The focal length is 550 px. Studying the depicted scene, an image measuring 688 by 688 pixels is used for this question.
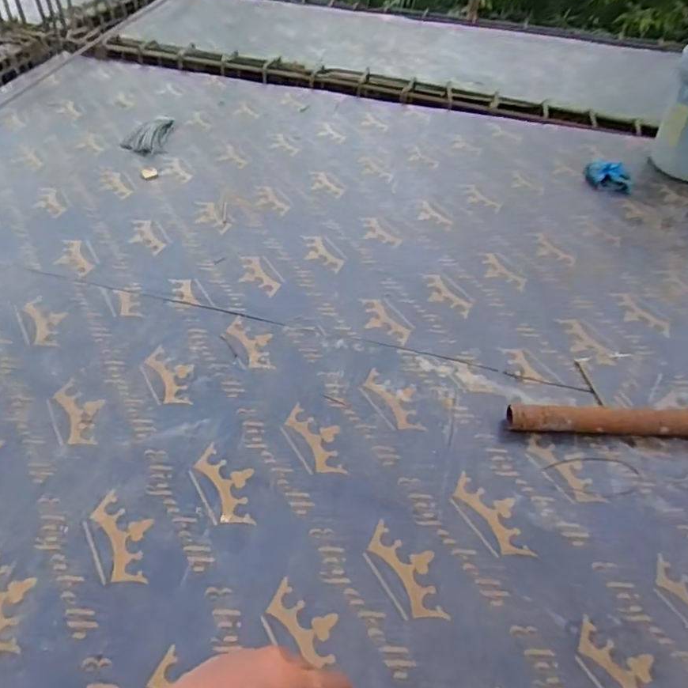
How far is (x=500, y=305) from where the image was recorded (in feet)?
4.084

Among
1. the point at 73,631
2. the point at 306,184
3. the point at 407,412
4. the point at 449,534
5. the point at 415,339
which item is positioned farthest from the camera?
the point at 306,184

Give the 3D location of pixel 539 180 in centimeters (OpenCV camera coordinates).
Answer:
(54.7, -45.7, 156.1)

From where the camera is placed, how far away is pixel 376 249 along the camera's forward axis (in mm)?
1385

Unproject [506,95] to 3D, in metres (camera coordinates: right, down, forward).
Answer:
(0.549, -0.842, 1.883)

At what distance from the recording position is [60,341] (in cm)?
112.0

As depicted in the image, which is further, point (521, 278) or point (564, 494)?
point (521, 278)

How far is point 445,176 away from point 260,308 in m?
0.720

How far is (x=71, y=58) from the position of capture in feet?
6.723

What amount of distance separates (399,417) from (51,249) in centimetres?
92.7

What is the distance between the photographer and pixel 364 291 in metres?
1.262

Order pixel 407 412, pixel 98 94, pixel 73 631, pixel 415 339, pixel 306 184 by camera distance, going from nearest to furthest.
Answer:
pixel 73 631
pixel 407 412
pixel 415 339
pixel 306 184
pixel 98 94

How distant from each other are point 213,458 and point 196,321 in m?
0.344

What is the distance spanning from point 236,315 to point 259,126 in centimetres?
87.1

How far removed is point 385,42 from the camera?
2.256 meters

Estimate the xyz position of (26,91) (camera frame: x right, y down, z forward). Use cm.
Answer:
(-107.3, -85.4, 185.0)

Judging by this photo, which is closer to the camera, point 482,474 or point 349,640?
point 349,640

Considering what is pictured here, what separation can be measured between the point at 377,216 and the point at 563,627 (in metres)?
1.020

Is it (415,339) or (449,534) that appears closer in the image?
(449,534)

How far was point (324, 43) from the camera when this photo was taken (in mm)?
2242

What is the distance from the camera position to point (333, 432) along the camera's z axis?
1.007 meters

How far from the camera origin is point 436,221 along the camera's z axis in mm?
1445

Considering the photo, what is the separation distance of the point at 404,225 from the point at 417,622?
0.953m
